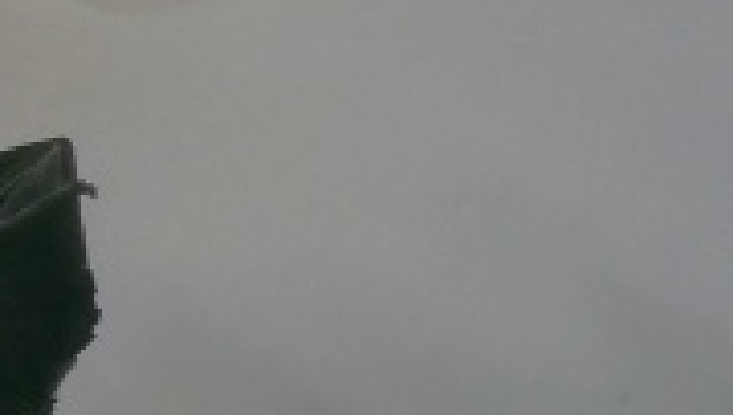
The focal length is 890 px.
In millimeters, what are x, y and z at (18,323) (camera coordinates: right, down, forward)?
(-28, 9, 75)

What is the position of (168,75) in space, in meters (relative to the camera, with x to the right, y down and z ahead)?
(-0.051, -0.035, 0.233)

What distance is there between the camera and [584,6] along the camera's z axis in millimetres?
243

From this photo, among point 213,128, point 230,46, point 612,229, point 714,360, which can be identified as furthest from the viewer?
point 230,46

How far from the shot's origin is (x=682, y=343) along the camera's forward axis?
0.171 meters

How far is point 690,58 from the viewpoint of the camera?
22.6 centimetres

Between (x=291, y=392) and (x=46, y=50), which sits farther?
(x=46, y=50)

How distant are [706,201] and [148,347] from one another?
0.402 feet

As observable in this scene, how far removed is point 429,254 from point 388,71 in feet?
0.200

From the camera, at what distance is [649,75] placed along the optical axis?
223 millimetres

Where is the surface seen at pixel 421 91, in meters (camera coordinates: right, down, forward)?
(0.014, -0.030, 0.223)

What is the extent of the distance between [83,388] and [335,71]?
10.0 centimetres

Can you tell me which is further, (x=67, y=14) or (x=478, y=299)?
(x=67, y=14)

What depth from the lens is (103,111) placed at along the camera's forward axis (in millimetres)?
224

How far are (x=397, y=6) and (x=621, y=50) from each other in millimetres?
64

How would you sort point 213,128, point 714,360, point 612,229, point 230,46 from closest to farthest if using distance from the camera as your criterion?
1. point 714,360
2. point 612,229
3. point 213,128
4. point 230,46

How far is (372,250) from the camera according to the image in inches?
7.50

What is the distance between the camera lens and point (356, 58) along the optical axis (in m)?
0.233

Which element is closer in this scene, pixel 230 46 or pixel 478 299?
pixel 478 299

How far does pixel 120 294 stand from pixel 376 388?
0.189ft

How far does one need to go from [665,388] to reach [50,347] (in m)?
0.121

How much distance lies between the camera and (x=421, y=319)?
17.9 centimetres

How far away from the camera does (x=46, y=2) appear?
0.256 m
